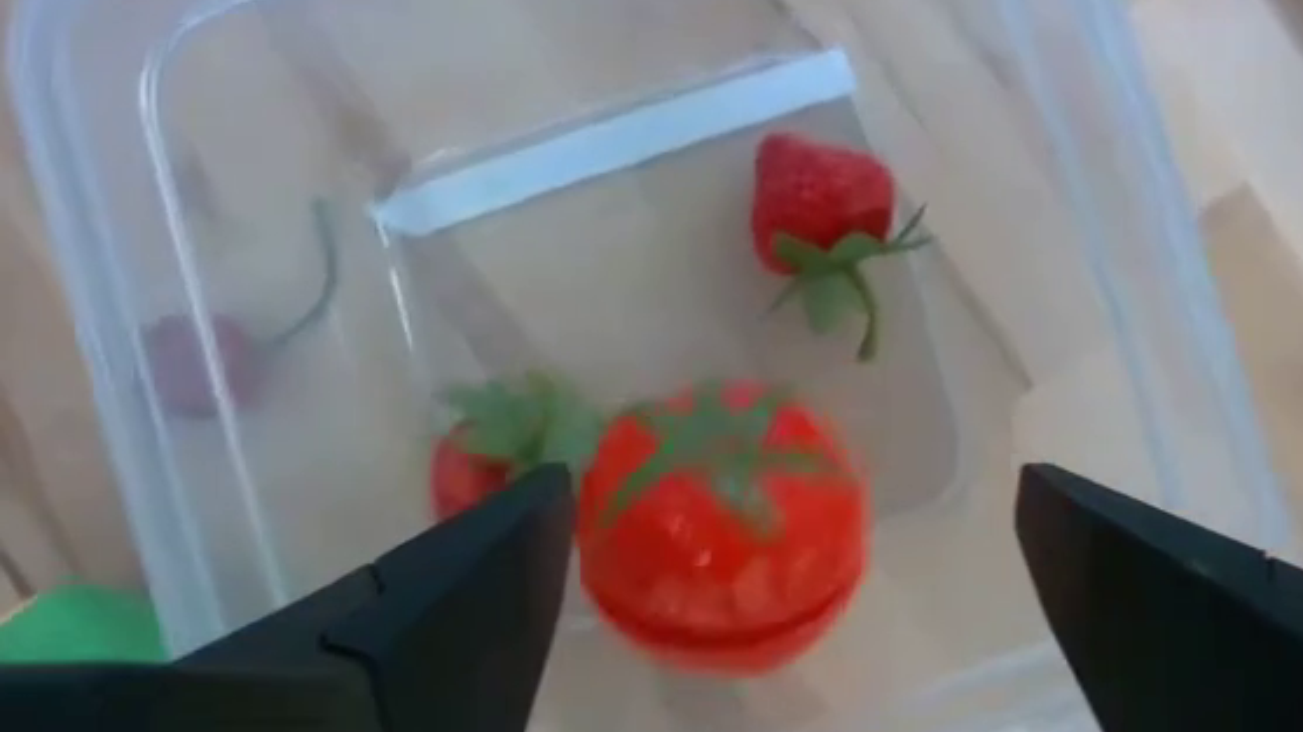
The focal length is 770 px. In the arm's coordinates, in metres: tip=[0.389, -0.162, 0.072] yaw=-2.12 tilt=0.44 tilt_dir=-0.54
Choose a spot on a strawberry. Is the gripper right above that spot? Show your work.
Strawberry: at (817, 195)
Where the gripper would land: (791, 469)
Gap right in the image ≈ 0.004 m
Gap up in the image ≈ 0.061 m
Image right, in the arm's axes = (cos(yaw), sin(yaw)) = (cos(-2.12), sin(-2.12)) = (-0.522, -0.853)
Image up, in the arm's axes = (-sin(yaw), cos(yaw)) = (0.853, -0.522)
Move = gap right * image right + gap up * image up = 0.004 * (-0.522, -0.853) + 0.061 * (0.853, -0.522) = (0.050, -0.035) m
Target = tip + move = (0.389, -0.162) + (0.050, -0.035) = (0.439, -0.197) m
Distance to move = sqrt(0.050^2 + (-0.035)^2) = 0.061 m
Lined up (within 0.02 m)? 0.061 >= 0.02, so no
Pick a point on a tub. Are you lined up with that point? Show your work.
Tub: at (1100, 228)
Where the gripper would land: (791, 469)
Gap right in the image ≈ 0.079 m
Gap up in the image ≈ 0.061 m
Image right, in the arm's axes = (cos(yaw), sin(yaw)) = (cos(-2.12), sin(-2.12)) = (-0.522, -0.853)
Image up, in the arm's axes = (-sin(yaw), cos(yaw)) = (0.853, -0.522)
Move = gap right * image right + gap up * image up = 0.079 * (-0.522, -0.853) + 0.061 * (0.853, -0.522) = (0.011, -0.099) m
Target = tip + move = (0.389, -0.162) + (0.011, -0.099) = (0.400, -0.261) m
Distance to move = sqrt(0.011^2 + (-0.099)^2) = 0.100 m
Lined up (within 0.02 m)? 0.100 >= 0.02, so no
